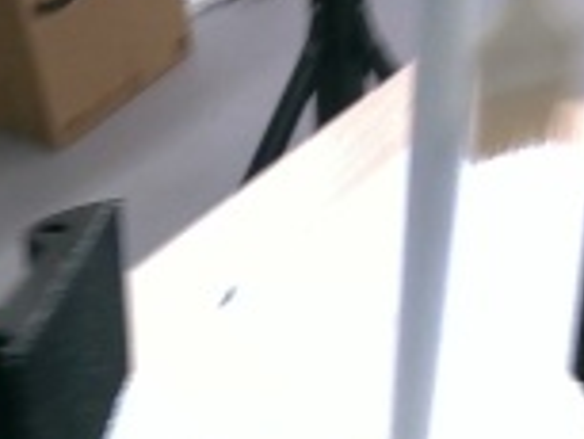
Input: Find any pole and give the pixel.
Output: 440,108
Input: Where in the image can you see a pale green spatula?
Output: Not in frame.
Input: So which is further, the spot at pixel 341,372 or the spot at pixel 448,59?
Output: spot at pixel 341,372
